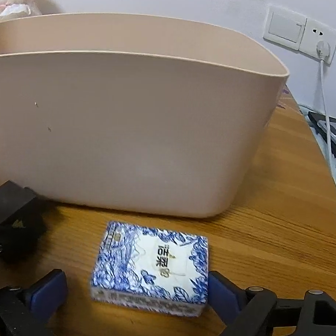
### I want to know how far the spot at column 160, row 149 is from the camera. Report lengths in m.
0.149 meters

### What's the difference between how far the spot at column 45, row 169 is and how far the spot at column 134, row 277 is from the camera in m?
0.025 meters

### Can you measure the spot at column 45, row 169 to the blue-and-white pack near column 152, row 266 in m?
0.088 meters

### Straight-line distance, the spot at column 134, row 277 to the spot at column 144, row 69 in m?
0.103 meters

